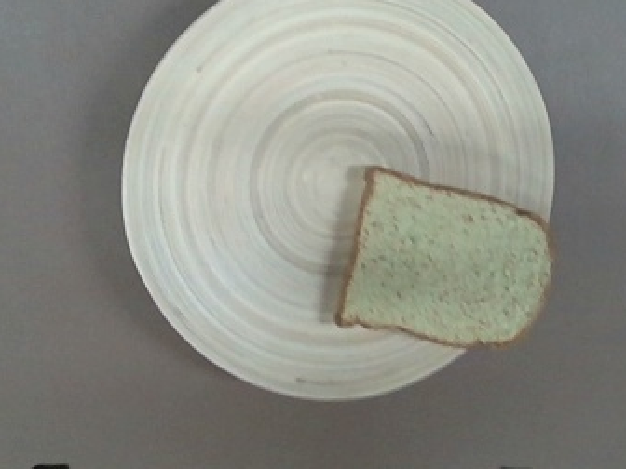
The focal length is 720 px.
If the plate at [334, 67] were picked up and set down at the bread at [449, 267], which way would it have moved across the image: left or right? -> Right.
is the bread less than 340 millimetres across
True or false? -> True.
